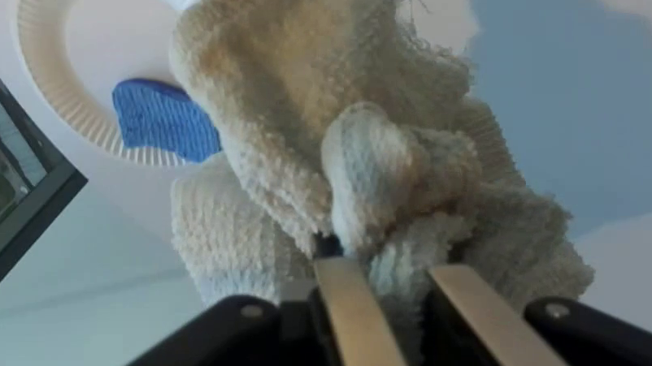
1. I want the depth gap: how far behind the surface at [521, 16] is the surface at [616, 227]?
My estimate is 3.8 in.
2. What's the as-the-crow-flies distance from the surface at [0, 344] to the surface at [32, 211]?
Around 22.3 in, point to point.
3. Is distance camera to the surface at [515, 347] smaller than 2 in? (yes/no)
no
4. How far is the surface at [0, 344] from me, looking through this camera?
Around 53.8 in.
